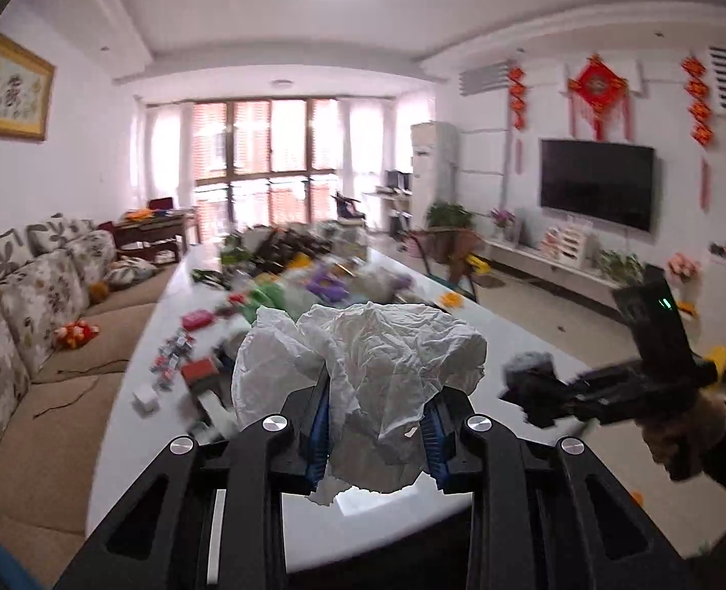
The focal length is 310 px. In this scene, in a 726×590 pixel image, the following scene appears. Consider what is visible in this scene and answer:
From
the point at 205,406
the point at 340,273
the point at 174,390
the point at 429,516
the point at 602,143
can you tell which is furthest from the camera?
the point at 602,143

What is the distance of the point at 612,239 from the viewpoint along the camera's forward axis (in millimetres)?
2002

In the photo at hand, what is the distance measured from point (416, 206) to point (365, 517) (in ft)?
13.280

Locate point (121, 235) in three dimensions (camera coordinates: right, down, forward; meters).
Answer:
(-2.544, -0.610, 2.525)

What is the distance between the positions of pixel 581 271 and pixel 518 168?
1318 millimetres

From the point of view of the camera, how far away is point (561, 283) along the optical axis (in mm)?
2533

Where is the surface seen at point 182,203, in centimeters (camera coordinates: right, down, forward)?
(-267.9, -132.5, 393.0)

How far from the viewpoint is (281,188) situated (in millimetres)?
4686

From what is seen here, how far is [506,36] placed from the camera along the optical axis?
2.027 m

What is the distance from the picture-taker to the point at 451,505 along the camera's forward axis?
0.255 meters

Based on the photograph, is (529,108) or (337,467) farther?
(529,108)

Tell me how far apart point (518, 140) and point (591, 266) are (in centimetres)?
153.3

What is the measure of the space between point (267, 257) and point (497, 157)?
123.45 inches

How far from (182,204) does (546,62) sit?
16.279ft

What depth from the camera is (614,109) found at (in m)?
1.658

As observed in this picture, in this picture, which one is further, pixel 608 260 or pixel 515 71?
pixel 515 71

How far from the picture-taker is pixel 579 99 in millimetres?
1940

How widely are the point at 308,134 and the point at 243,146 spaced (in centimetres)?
105.9

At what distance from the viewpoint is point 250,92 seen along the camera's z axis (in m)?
3.709

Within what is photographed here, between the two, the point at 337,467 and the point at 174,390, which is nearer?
the point at 337,467

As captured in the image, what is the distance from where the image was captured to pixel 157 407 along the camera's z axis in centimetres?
37.2

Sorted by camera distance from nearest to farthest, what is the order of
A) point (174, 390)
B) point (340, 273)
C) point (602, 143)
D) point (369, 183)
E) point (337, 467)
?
point (337, 467) < point (174, 390) < point (340, 273) < point (602, 143) < point (369, 183)

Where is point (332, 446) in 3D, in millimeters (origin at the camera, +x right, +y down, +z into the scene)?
(-10, 49, 93)
